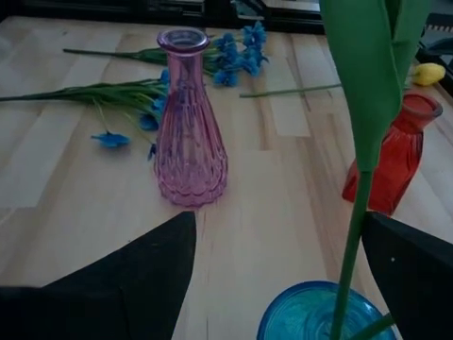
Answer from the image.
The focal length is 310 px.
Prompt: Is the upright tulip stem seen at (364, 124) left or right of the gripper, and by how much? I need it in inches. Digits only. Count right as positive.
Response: 0.9

